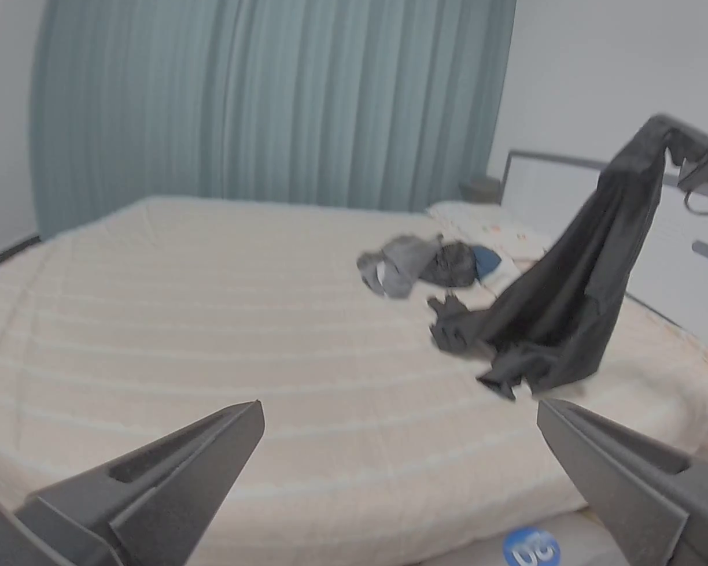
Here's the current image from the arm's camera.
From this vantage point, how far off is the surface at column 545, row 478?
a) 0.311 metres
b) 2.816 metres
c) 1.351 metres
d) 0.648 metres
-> a)
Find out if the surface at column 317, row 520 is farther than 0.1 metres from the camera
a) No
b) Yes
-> b)
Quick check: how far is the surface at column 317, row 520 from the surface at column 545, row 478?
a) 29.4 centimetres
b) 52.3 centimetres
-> a)
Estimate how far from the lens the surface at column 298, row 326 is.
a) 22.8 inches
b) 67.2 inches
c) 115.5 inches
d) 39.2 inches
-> a)
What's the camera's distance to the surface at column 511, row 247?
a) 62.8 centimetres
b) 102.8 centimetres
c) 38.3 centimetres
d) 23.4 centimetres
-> b)
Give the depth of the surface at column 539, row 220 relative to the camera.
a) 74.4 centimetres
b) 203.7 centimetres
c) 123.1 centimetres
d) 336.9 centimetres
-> c)
